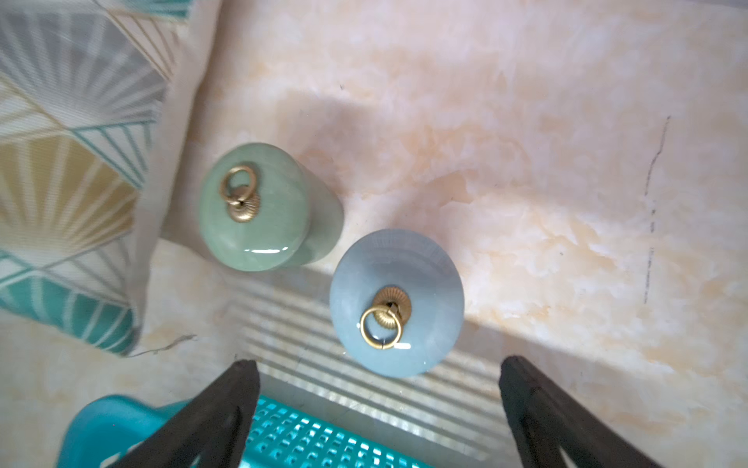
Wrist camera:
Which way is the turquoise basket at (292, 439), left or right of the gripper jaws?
left
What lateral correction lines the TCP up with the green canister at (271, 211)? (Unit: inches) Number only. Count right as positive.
-2.6
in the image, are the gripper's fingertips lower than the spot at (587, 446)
no
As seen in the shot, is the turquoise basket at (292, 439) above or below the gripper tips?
below
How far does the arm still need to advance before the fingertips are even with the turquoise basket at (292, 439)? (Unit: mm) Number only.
42
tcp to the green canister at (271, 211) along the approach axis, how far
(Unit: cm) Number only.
8.8
